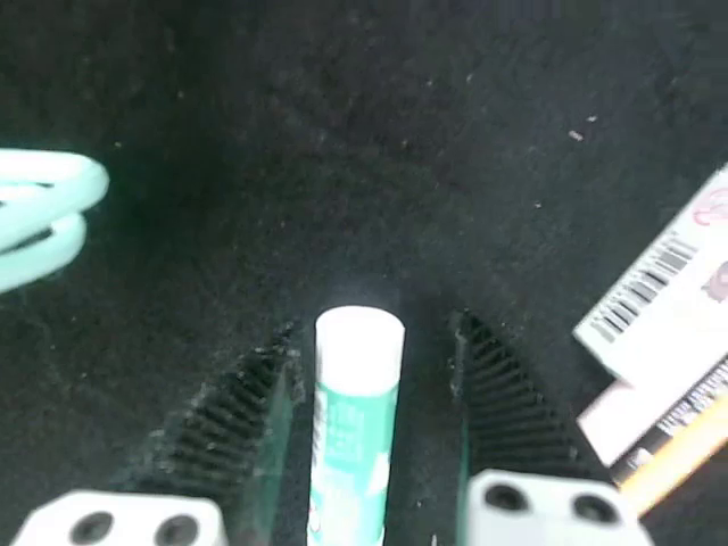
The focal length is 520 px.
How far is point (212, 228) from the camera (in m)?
0.121
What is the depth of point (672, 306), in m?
0.121
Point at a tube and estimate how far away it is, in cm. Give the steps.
Location: (357, 387)
Edges: (313, 424), (394, 428)
Size in the image = √((394 - 313)² + (428 - 424)²) = 81 px
True size ≈ 1.9 cm
Depth = focal length × true size / size in the image = 520 × 1.9 / 81 = 12.2 cm
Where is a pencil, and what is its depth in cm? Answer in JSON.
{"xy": [671, 460], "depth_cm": 13.6}
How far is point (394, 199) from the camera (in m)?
0.120
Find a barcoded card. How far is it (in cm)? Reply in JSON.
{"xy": [666, 330], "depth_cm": 12.3}
